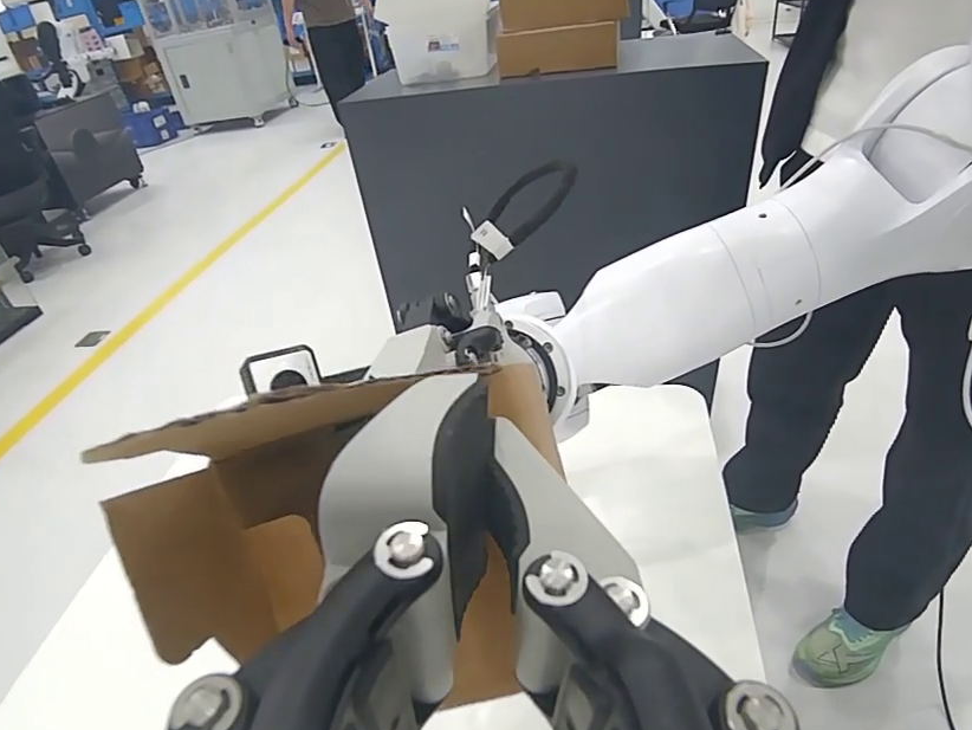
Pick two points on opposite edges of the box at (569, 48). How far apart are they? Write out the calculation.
Real size ~ 20.9 cm
Endpoints: (497, 55), (618, 44)
Size in pixels = sqrt((618 - 497)**2 + (55 - 44)**2) = 121 px
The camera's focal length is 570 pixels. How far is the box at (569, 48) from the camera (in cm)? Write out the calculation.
Distance from the camera = focal length * real size / size in pixels = 570 * 20.9 / 121 = 98.5 cm
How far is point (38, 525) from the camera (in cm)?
153.9
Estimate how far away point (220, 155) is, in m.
4.595
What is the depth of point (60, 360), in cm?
226.1
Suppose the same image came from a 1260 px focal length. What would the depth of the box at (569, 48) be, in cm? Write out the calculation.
Distance from the camera = focal length * real size / size in pixels = 1260 * 20.9 / 121 = 217.6 cm
